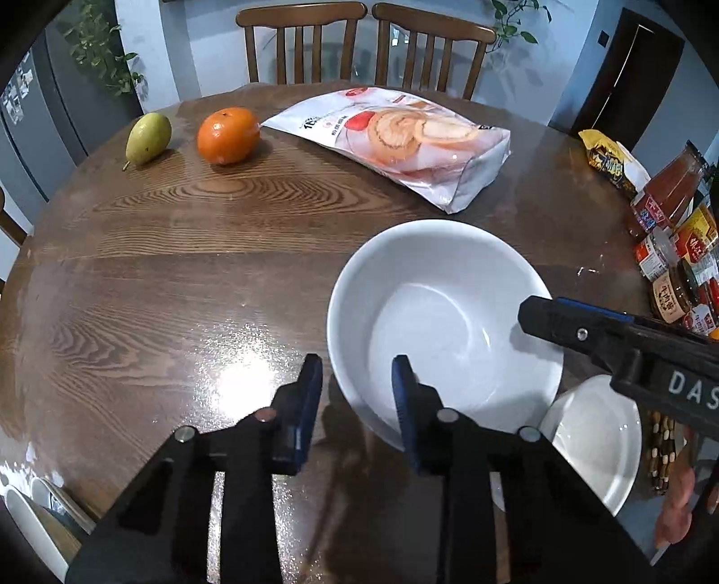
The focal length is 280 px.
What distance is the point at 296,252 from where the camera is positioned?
180mm

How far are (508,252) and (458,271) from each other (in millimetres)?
31

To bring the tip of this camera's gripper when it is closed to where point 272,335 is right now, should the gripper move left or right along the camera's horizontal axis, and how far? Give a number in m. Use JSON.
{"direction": "left", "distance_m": 0.051}

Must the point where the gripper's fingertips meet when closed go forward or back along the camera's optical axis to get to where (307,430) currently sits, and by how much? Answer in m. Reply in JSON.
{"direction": "back", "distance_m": 0.047}

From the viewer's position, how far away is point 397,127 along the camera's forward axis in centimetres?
17.9

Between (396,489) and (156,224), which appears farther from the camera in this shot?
(156,224)

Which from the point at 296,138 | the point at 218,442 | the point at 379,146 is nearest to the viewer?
the point at 218,442

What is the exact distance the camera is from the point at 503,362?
13.5 cm

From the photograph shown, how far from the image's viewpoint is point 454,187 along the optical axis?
16.9 centimetres

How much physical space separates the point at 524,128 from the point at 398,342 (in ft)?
1.363

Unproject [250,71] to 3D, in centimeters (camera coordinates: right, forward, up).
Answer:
(-38.6, 66.7, 77.7)

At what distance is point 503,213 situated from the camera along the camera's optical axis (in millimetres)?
216

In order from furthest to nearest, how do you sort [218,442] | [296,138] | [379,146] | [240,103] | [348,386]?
1. [240,103]
2. [296,138]
3. [379,146]
4. [348,386]
5. [218,442]

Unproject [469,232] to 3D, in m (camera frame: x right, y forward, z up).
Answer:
(0.057, 0.135, 0.032)

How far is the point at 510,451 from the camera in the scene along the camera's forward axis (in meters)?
0.065

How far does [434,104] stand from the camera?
0.754 ft

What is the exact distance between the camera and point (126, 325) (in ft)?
0.474

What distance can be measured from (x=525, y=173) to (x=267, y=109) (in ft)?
1.058

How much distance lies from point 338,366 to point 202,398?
91 millimetres

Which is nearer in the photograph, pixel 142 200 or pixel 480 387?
pixel 480 387

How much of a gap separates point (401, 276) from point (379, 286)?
0.016 meters

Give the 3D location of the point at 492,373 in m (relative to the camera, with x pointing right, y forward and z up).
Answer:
(0.074, 0.137, -0.044)

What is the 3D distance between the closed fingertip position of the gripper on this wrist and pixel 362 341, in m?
0.014

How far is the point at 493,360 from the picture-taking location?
14.1 cm

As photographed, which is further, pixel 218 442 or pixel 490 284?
pixel 490 284

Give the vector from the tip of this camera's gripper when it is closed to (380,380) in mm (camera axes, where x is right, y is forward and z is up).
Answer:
(11, 9, -10)

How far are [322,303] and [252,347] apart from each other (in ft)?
0.164
